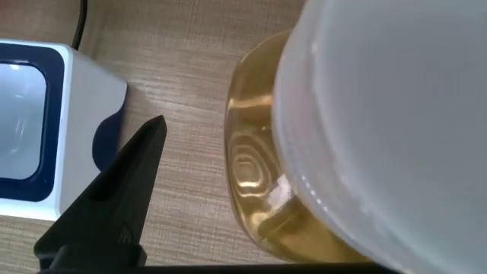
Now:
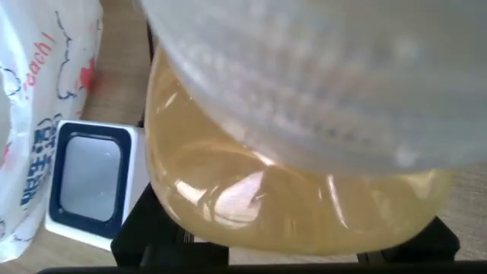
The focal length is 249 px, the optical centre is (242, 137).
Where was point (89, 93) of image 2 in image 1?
out of view
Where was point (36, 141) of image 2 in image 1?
out of view
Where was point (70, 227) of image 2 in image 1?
out of view
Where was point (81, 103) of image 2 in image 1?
out of view
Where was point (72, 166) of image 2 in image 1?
out of view
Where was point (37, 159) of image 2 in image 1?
out of view
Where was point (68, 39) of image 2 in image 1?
out of view
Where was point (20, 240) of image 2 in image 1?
out of view
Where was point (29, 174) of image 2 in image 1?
out of view
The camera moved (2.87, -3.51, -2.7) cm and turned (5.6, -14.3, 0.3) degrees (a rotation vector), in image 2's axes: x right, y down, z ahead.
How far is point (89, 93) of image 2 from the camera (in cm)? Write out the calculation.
In image 1: out of view, so can't triangulate
Depth by eye ≈ 31.3 cm
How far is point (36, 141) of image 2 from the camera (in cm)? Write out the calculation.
In image 1: out of view, so can't triangulate
Depth by eye ≈ 24.4 cm
